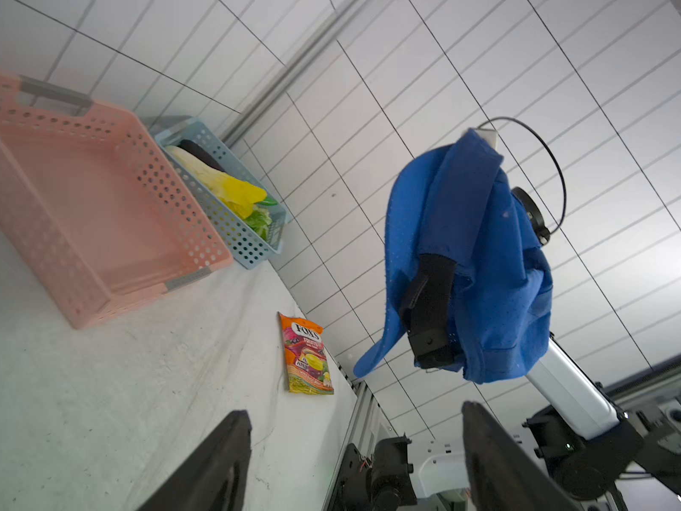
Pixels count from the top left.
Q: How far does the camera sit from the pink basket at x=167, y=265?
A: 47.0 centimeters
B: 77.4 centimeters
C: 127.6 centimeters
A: A: 47.0 centimeters
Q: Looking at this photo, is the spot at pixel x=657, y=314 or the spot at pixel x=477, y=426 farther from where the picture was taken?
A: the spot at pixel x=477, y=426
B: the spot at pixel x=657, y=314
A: B: the spot at pixel x=657, y=314
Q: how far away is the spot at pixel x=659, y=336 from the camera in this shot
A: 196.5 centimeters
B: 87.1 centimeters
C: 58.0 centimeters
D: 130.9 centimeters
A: C: 58.0 centimeters
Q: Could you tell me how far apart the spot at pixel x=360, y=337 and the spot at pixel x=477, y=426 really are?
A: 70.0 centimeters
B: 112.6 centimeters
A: A: 70.0 centimeters
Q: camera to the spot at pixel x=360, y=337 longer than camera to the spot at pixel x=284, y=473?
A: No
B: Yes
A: B: Yes
